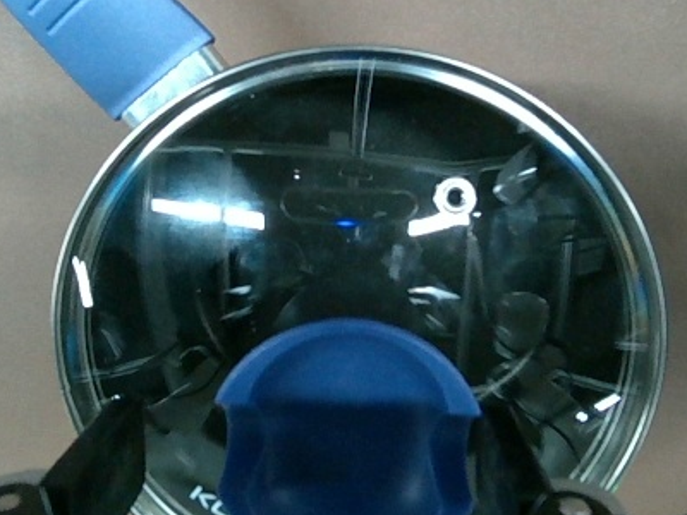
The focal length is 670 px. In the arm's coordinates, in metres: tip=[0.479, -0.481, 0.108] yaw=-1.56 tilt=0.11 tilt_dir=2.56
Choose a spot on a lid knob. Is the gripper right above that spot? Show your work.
Lid knob: at (347, 440)
Spot straight below the gripper: (310, 449)
Gap right in the picture ≈ 0.011 m
Gap up in the picture ≈ 0.016 m
Picture right, in the arm's axes = (cos(yaw), sin(yaw)) = (cos(-1.56), sin(-1.56)) = (0.011, -1.000)
Picture up, in the arm's axes = (-sin(yaw), cos(yaw)) = (1.000, 0.011)
Move = gap right × picture right + gap up × picture up = 0.011 × (0.011, -1.000) + 0.016 × (1.000, 0.011) = (0.016, -0.011) m
Goal = tip + move = (0.479, -0.481) + (0.016, -0.011) = (0.495, -0.492) m
Length of the move = √(0.016² + (-0.011)²) = 0.019 m
Lined up (within 0.02 m)? 0.019 < 0.02, so yes
